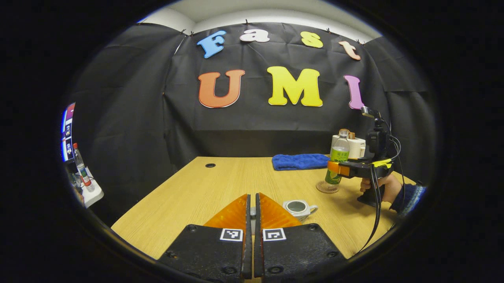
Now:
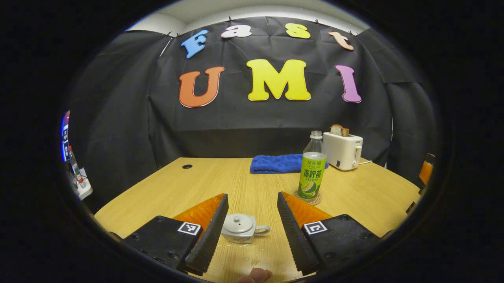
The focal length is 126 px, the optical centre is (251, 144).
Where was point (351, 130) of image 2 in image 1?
[356, 134]
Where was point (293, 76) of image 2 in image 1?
[308, 84]
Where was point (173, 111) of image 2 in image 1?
[192, 110]
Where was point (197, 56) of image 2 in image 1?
[216, 57]
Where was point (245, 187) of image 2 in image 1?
[275, 182]
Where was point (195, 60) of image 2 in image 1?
[213, 61]
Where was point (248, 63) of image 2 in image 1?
[268, 70]
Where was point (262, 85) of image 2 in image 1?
[281, 91]
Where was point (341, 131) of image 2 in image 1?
[348, 135]
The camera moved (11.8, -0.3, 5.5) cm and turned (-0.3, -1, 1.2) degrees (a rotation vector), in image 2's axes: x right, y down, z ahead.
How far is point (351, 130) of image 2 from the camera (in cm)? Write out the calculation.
Match in image 1: (356, 134)
Lens distortion: too large to triangulate
Depth ≈ 54.8 cm
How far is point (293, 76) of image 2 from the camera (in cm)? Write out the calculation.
Match in image 1: (308, 84)
Lens distortion: too large to triangulate
Depth ≈ 55.1 cm
